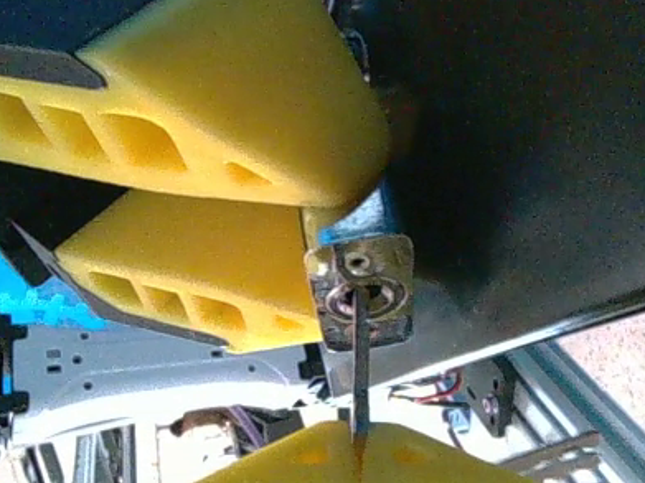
Prompt: Estimate the distance that separates the spot at (365, 345) and the spot at (343, 482). Use millimetres. Roughly is fine.
Response: Approximately 26 millimeters.

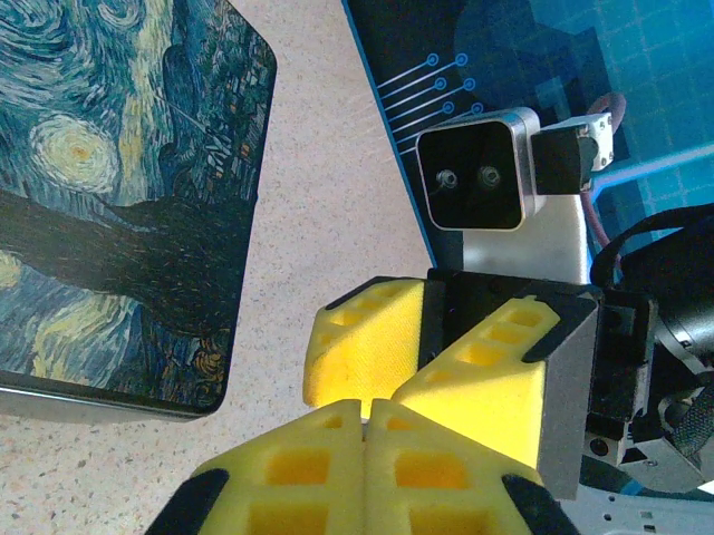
Prompt: Estimate the distance that separates the spot at (614, 197) and the spot at (193, 245). Use millimetres. Roughly is fine.
Response: Approximately 585 millimeters.

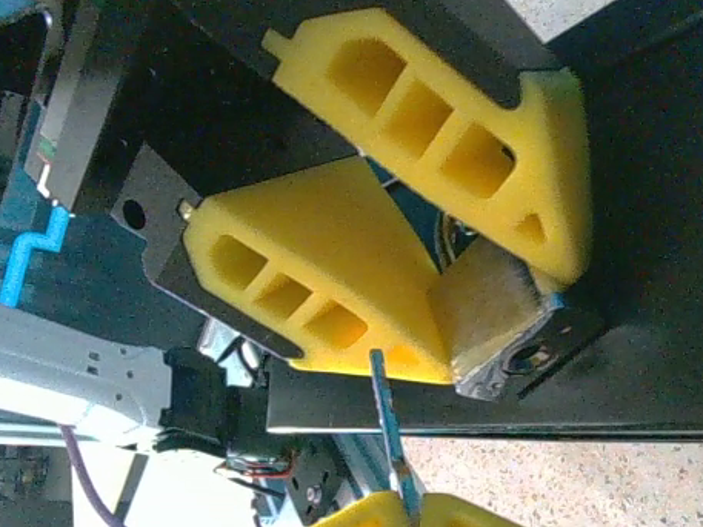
Prompt: Estimate the distance that separates the spot at (288, 71) and the spot at (165, 174). Use millimetres. Roughly is fine.
Response: Approximately 34 millimeters.

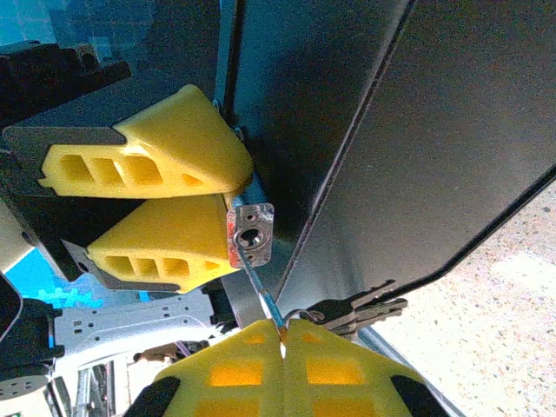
Prompt: Estimate the distance that separates the spot at (268, 346) and the spot at (506, 379). Use millimetres. Roughly is fine.
Response: Approximately 256 millimeters.

